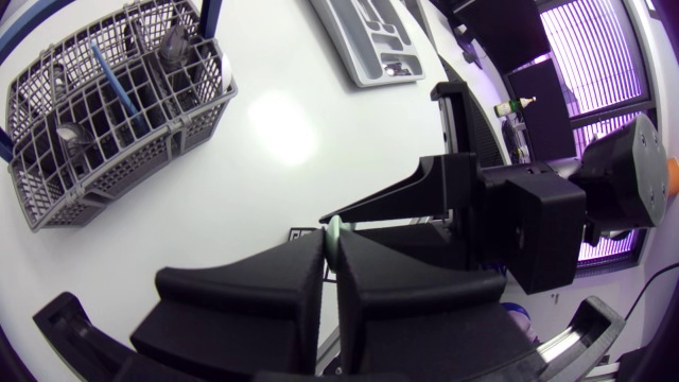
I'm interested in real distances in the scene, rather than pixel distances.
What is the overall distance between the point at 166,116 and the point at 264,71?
0.735ft

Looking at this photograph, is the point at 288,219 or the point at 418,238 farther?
the point at 288,219

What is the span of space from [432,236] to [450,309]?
0.102 m

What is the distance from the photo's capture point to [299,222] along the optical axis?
1.066ft

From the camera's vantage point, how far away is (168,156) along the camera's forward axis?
210 millimetres

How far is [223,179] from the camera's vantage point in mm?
275

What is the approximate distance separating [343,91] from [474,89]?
0.914 meters

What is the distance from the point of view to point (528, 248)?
0.072 meters

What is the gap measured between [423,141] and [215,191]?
474mm

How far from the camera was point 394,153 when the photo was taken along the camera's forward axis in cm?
47.1

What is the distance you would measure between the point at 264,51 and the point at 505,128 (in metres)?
1.519

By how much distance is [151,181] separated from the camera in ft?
0.728

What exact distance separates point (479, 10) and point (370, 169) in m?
1.071

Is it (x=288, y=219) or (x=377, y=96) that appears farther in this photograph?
(x=377, y=96)

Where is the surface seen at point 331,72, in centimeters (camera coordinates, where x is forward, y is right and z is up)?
(41.7, 0.4, 18.5)

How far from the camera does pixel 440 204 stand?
0.114m

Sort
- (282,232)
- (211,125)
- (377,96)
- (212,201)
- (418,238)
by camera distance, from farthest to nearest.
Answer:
1. (377,96)
2. (282,232)
3. (212,201)
4. (211,125)
5. (418,238)

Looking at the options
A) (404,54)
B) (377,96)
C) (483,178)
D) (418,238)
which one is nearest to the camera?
(483,178)

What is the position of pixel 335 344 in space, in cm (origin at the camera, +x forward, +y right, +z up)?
(28.5, 0.9, -24.8)

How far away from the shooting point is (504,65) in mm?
1110

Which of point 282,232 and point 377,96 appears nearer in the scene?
point 282,232

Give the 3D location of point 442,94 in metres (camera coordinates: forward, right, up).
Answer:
(0.123, 0.066, 0.045)

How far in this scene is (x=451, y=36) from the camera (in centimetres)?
98.8
